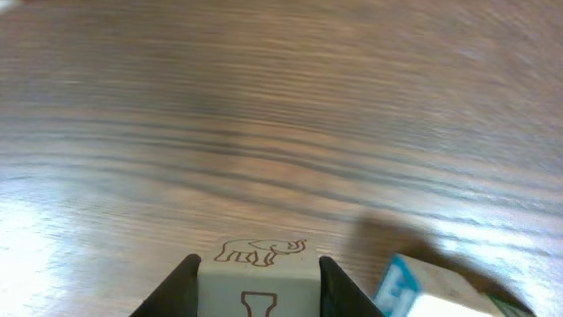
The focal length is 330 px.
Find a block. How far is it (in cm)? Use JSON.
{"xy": [259, 271], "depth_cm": 8.0}
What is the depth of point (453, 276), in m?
0.142
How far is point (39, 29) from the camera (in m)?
0.143
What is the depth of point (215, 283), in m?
0.080
